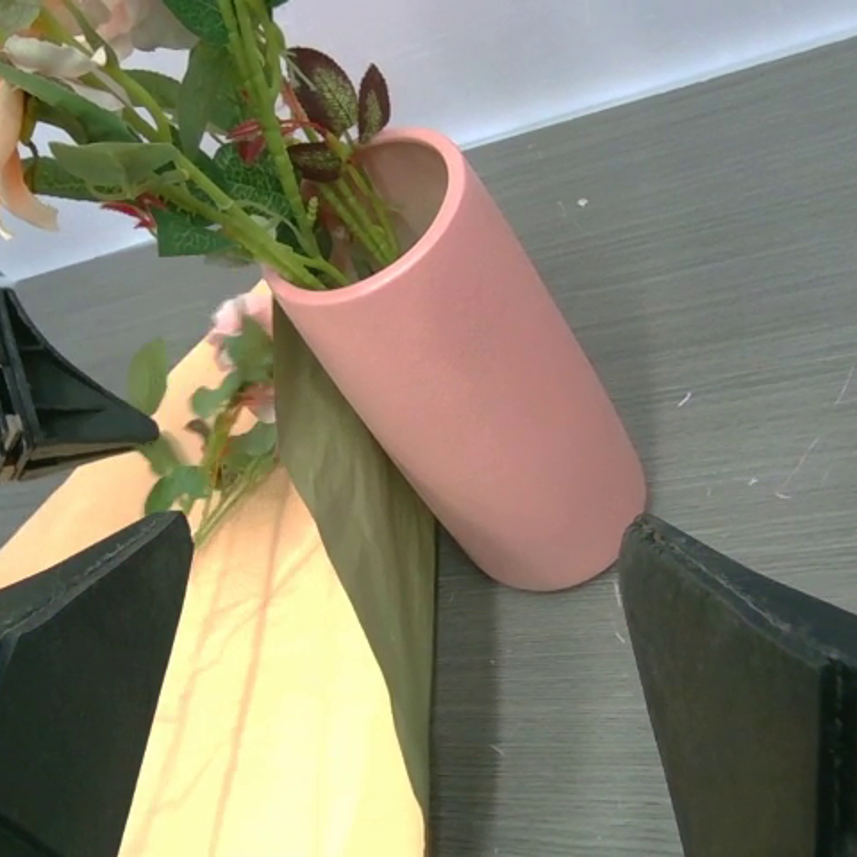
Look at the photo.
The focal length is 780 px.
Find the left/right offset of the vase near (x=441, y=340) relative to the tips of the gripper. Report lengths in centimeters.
That's 1.4 centimeters right.
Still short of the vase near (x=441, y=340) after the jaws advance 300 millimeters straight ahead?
No
